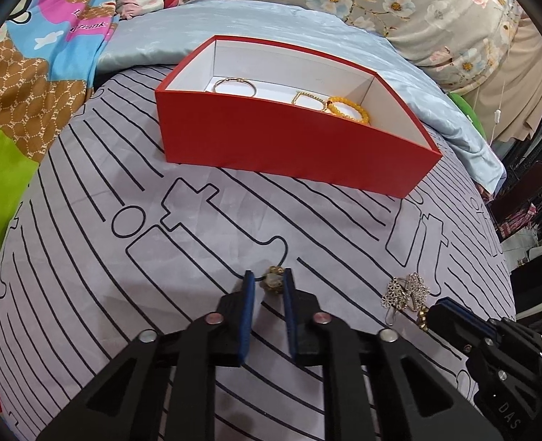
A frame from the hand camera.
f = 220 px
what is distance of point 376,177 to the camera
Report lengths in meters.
roughly 0.172 m
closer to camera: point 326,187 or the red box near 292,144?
the red box near 292,144
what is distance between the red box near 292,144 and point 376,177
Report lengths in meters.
roughly 0.081 m
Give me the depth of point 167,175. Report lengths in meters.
roughly 0.154 m
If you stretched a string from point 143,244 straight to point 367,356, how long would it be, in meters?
roughly 0.135 m
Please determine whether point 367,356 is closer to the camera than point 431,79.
yep
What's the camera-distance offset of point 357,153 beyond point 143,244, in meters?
roughly 0.025 m
